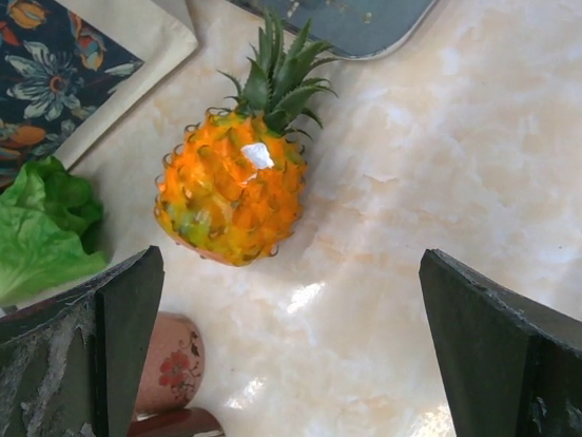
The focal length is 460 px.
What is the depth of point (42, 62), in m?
0.407
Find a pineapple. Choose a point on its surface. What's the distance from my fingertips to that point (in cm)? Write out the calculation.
Where the fingertips would meet: at (291, 260), depth ≈ 14.9 cm
Pineapple: at (231, 189), depth ≈ 28.8 cm
Forward = object depth - fingertip depth = 28.8 - 14.9 = 13.9 cm
Right of the fingertips ≈ -4.2 cm
Down from the fingertips ≈ -2.5 cm
Straight-line distance = √(forward² + right² + down²) = √(13.9² + (-4.2)² + (-2.5)²) = 14.7 cm
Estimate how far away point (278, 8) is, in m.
0.437
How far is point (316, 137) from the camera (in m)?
0.378
